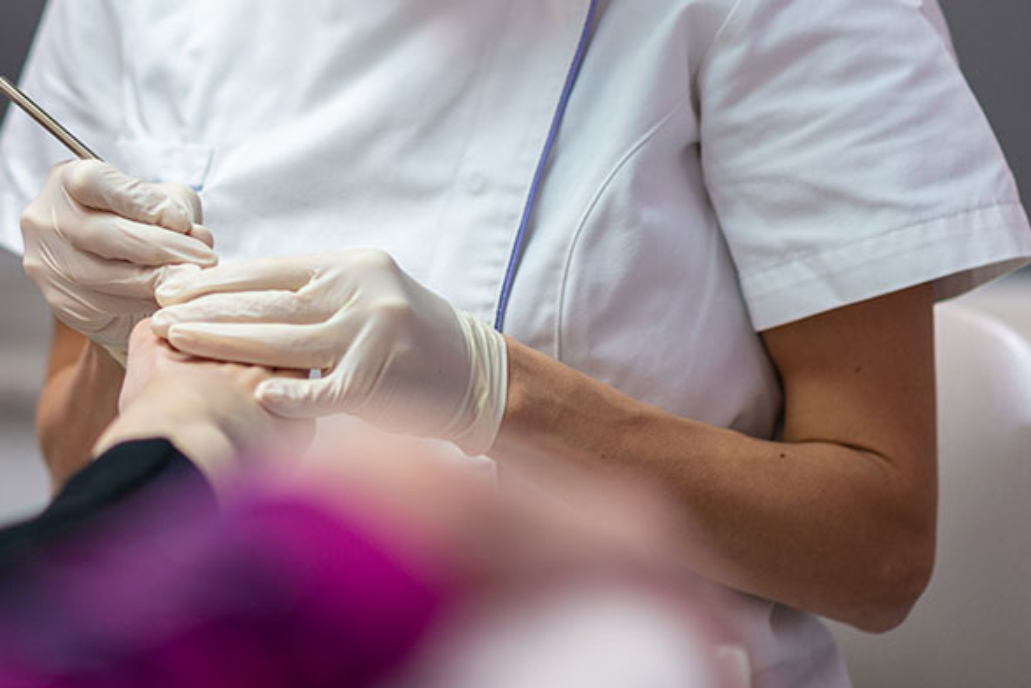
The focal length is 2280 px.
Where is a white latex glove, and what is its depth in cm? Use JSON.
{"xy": [349, 343], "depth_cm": 106.0}
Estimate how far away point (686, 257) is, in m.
1.263
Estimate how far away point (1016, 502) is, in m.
1.410
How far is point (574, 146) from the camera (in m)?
1.268
